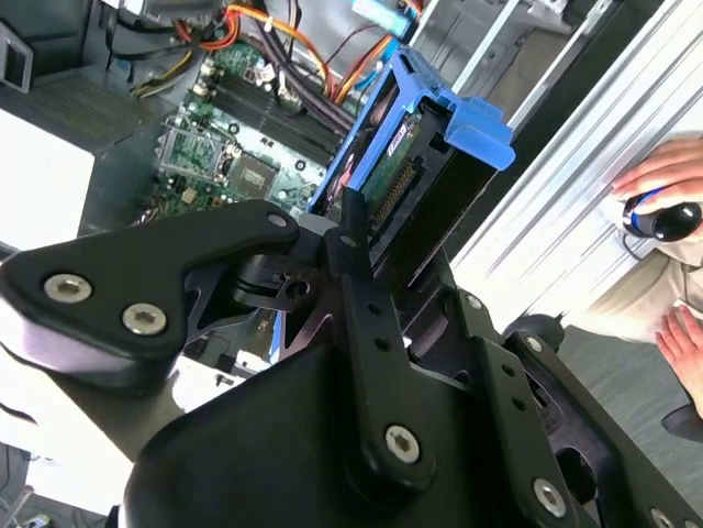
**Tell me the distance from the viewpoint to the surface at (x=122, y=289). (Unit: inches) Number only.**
3

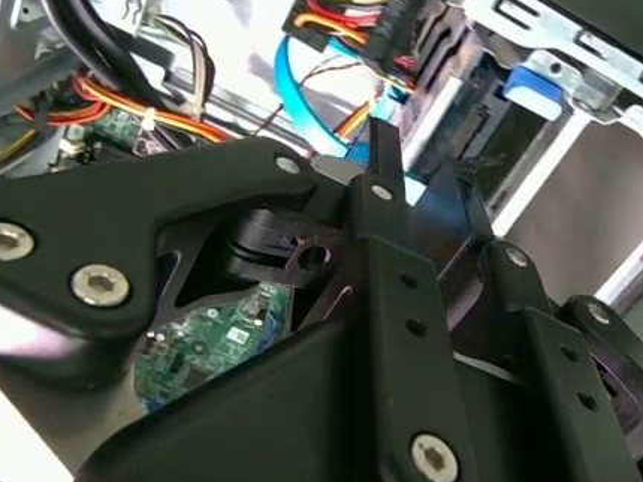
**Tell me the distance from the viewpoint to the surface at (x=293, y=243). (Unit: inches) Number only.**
4

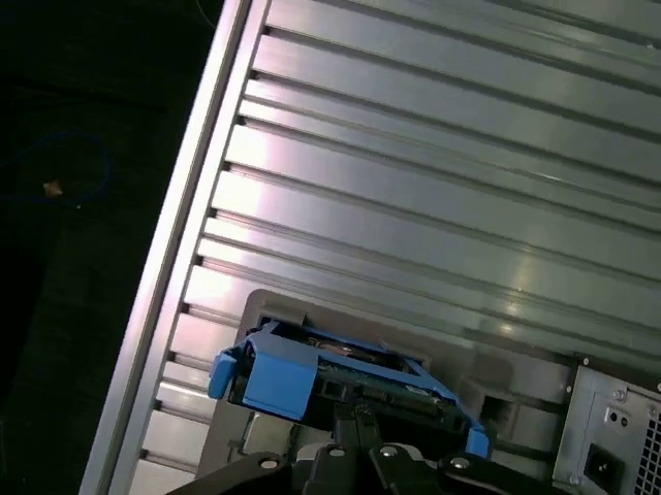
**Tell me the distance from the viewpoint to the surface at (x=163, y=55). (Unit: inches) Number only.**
46

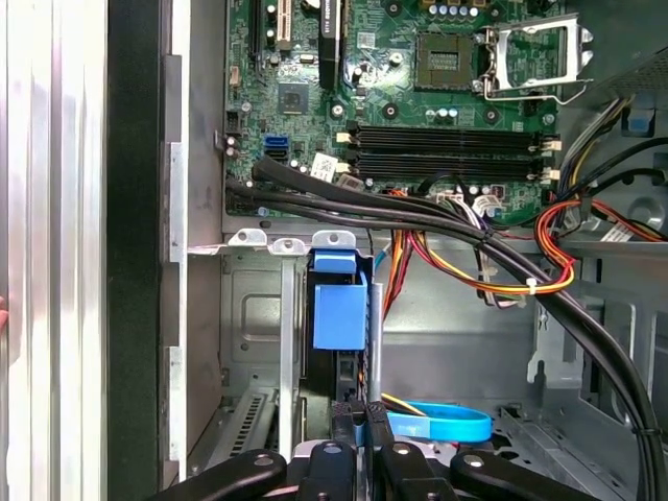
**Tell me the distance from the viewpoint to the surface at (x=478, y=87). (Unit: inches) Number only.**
12

